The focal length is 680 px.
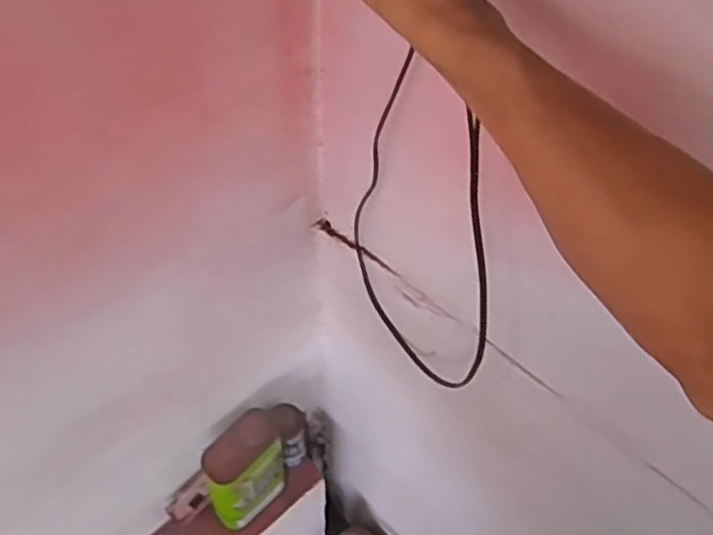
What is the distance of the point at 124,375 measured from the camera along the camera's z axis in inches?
30.67

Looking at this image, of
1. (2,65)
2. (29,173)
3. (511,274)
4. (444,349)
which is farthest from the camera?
(444,349)

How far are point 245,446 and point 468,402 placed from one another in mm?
321

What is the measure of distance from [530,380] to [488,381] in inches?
1.98

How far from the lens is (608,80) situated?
0.462 m

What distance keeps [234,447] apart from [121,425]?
160 millimetres

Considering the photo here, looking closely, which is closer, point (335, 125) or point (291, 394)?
point (335, 125)

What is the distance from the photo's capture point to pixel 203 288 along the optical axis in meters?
0.728

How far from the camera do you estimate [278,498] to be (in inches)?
42.48

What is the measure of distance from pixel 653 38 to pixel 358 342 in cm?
58.5

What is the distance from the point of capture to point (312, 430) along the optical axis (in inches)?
48.64

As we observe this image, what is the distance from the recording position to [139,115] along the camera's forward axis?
1.807 feet

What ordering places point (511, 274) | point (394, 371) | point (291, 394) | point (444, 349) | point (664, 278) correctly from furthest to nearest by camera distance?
point (291, 394) → point (394, 371) → point (444, 349) → point (511, 274) → point (664, 278)

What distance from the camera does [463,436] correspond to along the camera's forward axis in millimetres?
896

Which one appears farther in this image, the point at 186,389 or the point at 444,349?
the point at 186,389

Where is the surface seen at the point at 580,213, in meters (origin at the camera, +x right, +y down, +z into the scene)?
(0.113, -0.029, 0.367)

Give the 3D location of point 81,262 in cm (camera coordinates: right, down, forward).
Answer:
(-26.2, -0.5, 62.4)

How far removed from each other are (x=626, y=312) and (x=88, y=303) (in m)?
0.498

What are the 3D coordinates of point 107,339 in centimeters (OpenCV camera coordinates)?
(-26.7, 7.6, 70.9)

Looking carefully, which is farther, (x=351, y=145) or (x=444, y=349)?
(x=444, y=349)

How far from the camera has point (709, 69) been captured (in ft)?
1.372

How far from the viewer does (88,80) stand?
20.04 inches

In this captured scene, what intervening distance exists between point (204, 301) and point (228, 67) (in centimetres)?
28.0
